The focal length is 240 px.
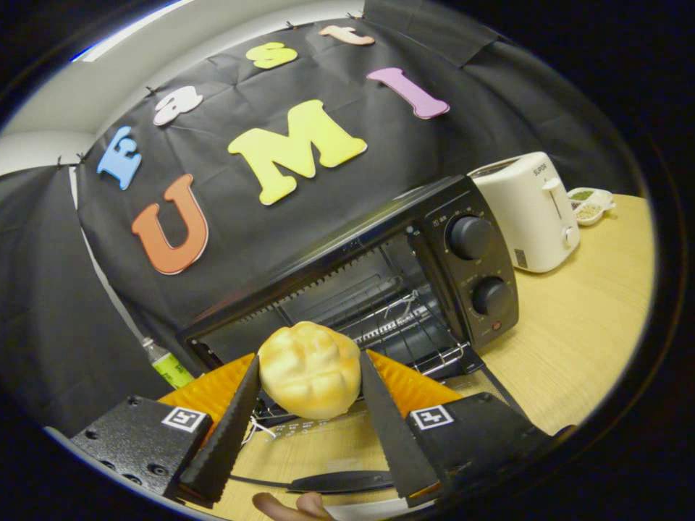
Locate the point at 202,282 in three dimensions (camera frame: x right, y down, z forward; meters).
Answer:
(-0.406, 0.069, 0.577)

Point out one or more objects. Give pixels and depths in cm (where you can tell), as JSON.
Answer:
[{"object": "black toaster oven", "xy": [478, 267], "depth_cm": 16.4}, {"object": "wire rack", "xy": [399, 318]}, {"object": "pale yellow bun", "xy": [310, 369], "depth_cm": 11.5}, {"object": "wooden table", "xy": [580, 333]}, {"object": "green-labelled bottle", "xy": [168, 365], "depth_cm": 32.1}, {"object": "small white dish", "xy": [590, 202]}]

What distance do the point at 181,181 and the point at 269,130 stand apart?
33.9 cm

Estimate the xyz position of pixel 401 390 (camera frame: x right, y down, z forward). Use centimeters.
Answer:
(2.8, 6.9, 9.5)

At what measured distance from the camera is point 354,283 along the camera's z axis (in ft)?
1.29

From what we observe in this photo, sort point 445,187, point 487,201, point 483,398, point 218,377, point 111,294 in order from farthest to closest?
1. point 111,294
2. point 487,201
3. point 445,187
4. point 218,377
5. point 483,398

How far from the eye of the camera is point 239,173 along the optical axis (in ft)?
1.92

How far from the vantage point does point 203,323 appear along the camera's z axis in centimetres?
17.9

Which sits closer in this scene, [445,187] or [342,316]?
[445,187]

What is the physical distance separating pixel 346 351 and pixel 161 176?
2.843 ft

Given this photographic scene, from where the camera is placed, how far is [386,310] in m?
0.34

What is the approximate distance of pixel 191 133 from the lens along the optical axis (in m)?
0.58

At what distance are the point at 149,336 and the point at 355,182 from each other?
2.963 ft

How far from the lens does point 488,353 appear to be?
19.7cm

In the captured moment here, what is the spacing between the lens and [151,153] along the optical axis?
0.57 metres

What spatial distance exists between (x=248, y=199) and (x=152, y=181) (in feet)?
1.40

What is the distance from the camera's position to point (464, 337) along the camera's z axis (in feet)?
0.61

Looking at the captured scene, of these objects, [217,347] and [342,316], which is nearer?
[217,347]
